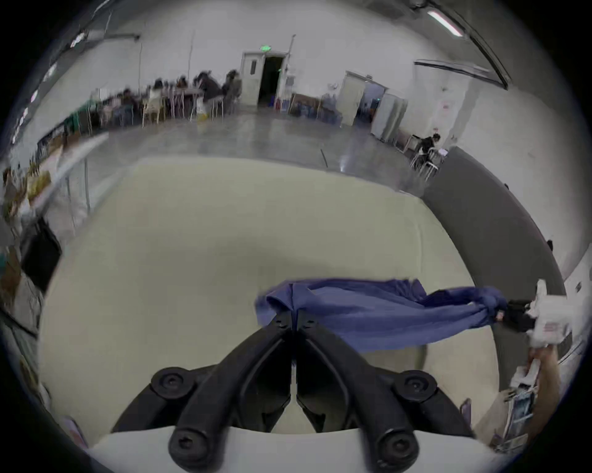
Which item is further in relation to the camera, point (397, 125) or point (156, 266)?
point (397, 125)

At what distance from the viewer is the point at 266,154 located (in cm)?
210.6

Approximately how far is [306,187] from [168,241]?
23.62 inches

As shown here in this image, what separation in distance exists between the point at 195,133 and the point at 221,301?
3215mm

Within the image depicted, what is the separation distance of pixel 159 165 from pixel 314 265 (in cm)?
96.2

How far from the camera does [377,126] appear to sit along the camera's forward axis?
5202 mm

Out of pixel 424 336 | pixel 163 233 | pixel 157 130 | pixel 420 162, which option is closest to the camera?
pixel 424 336

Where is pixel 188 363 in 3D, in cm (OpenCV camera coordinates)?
(-22.9, 26.8, 26.2)

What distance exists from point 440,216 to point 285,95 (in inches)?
242.91

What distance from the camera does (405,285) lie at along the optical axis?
0.482 metres

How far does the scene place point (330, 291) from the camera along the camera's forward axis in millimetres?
426

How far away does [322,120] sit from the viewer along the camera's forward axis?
16.133 feet

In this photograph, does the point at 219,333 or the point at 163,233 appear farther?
the point at 163,233

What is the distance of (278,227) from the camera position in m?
0.574

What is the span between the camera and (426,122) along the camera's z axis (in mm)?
4980

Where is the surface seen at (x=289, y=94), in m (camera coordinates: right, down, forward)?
(-0.231, -4.852, 4.649)

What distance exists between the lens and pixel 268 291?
0.421m

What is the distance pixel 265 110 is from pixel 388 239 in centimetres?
591.8

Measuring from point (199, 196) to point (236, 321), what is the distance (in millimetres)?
490

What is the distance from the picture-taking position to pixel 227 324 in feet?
1.131

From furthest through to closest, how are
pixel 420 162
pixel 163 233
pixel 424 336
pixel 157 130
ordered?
pixel 420 162 → pixel 157 130 → pixel 163 233 → pixel 424 336

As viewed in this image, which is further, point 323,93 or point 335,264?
point 323,93

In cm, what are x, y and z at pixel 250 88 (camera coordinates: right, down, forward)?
(-160.7, -523.8, 457.5)
